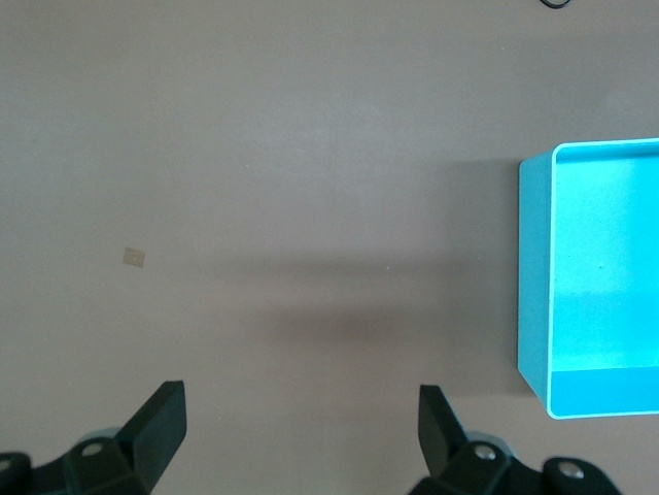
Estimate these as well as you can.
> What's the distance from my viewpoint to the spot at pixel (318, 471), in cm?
59.5 cm
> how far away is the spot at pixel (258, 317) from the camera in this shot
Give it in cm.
56.4 cm
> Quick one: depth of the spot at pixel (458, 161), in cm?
52.9 cm
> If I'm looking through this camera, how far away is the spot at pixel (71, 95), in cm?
52.5 cm
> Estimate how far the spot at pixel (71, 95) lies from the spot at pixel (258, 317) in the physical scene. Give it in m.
0.389 m
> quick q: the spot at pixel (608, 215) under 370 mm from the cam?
no
